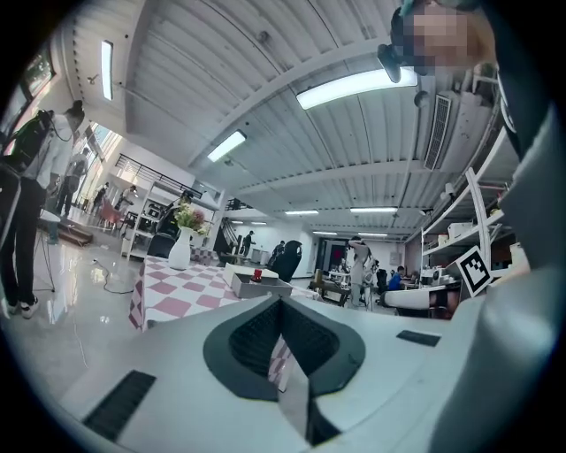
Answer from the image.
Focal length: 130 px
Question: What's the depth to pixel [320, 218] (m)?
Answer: Roughly 5.45 m.

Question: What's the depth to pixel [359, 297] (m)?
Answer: Roughly 1.80 m.

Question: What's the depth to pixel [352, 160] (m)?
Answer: Roughly 2.28 m.

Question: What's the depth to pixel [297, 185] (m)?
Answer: Roughly 3.59 m.

